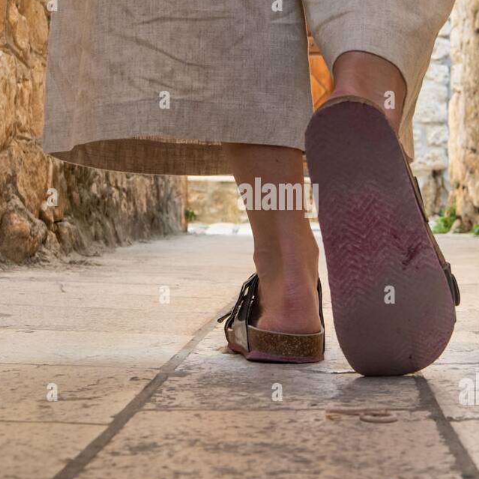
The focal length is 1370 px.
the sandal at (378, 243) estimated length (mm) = 246
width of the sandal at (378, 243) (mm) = 93
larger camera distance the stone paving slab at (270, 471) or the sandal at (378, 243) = sandal
